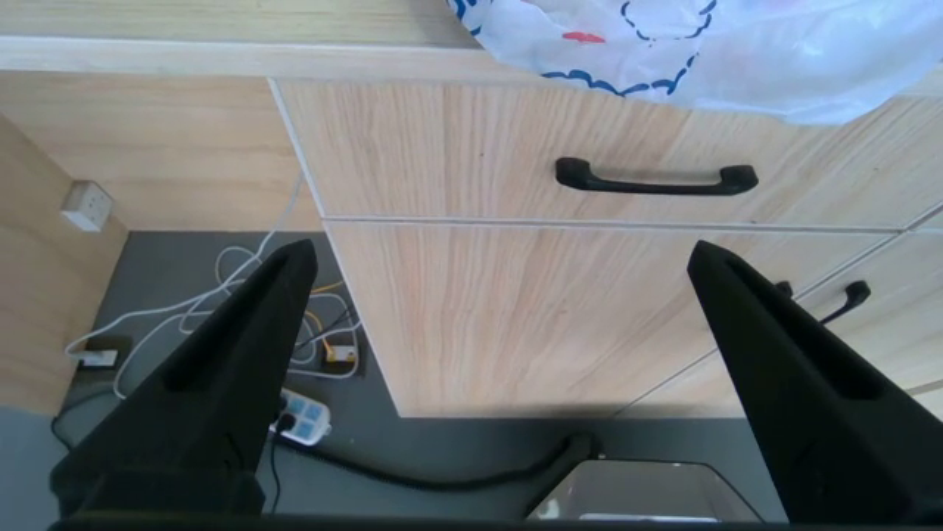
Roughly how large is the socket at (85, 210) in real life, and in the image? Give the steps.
True span ≈ 8.9 cm
Endpoints: (78, 226), (97, 186)
Span in pixels = √((97 - 78)² + (226 - 186)²) = 44 px
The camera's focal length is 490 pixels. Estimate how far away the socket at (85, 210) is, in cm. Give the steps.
Depth = focal length · true span / span in pixels = 490 · 8.9 / 44 = 99.1 cm
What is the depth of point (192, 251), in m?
1.126
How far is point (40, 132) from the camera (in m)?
0.896
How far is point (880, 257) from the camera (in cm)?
41.9
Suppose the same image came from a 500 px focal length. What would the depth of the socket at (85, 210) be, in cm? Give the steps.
Depth = focal length · true span / span in pixels = 500 · 8.9 / 44 = 101.1 cm
